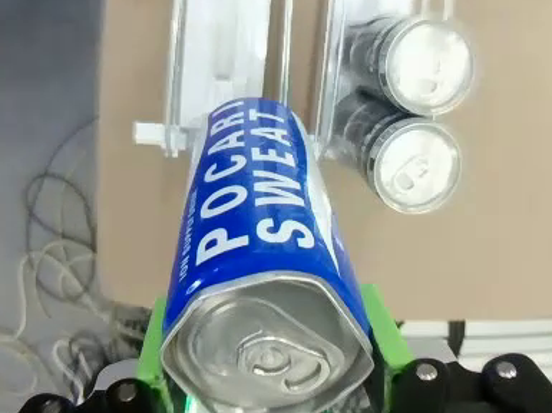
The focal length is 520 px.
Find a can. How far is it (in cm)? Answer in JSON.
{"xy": [413, 60], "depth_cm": 27.4}
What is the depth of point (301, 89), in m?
0.420
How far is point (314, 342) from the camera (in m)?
0.110
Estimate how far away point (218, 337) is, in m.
0.111
